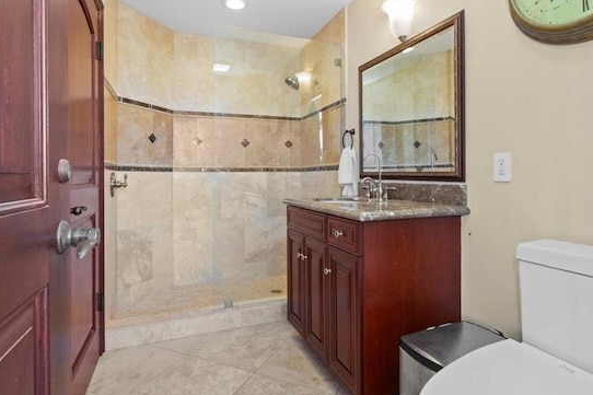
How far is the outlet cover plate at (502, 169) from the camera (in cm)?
137.1
